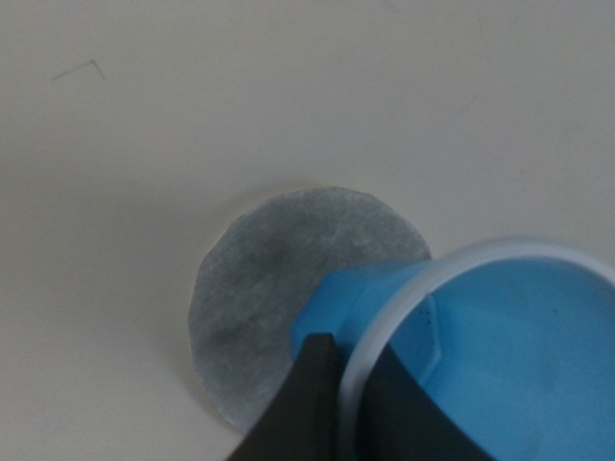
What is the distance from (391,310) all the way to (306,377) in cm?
7.4

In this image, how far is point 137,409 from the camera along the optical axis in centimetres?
19.4

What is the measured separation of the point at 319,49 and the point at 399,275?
0.094 metres

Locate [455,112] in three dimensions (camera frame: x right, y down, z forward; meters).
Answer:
(0.058, -0.047, 0.227)

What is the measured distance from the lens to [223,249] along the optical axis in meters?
0.201

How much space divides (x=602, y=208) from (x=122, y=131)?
188 millimetres

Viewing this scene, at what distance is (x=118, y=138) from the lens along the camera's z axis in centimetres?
20.6

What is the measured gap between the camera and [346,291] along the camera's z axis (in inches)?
7.39

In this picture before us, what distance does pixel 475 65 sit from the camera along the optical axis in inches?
9.08

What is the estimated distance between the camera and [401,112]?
0.224 meters

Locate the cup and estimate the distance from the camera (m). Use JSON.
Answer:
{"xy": [523, 346], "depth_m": 0.155}

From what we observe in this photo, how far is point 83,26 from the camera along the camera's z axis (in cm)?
20.9

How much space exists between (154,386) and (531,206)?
155 millimetres

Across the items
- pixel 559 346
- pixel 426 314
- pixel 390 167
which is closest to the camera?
pixel 559 346

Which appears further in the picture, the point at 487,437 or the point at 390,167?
the point at 390,167

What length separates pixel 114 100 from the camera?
0.680 ft

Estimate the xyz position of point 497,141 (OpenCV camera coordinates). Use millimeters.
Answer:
(76, -35, 228)

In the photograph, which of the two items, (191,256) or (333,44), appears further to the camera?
(333,44)
